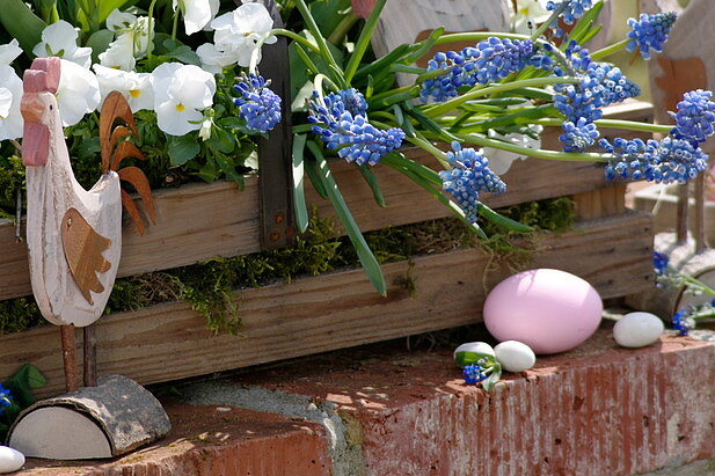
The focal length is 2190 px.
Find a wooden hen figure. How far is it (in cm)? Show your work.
Pixel: (79, 275)
Endpoints: (56, 57), (89, 454)
Apparent size = √((89 - 56)² + (454 - 57)²) = 398 px
Real size ≈ 17.3 cm
Distance from the camera = focal length × real size / apparent size = 2190 × 17.3 / 398 = 95.2 cm
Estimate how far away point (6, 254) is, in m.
0.97
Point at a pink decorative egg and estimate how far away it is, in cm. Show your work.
Pixel: (544, 310)
Endpoints: (483, 309), (603, 312)
Apparent size = √((603 - 483)² + (312 - 309)²) = 120 px
Real size ≈ 5.8 cm
Distance from the camera = focal length × real size / apparent size = 2190 × 5.8 / 120 = 105.8 cm
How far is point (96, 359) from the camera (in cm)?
98.8
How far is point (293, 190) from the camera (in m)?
1.00
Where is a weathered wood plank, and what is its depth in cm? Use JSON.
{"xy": [263, 327], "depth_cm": 103.2}
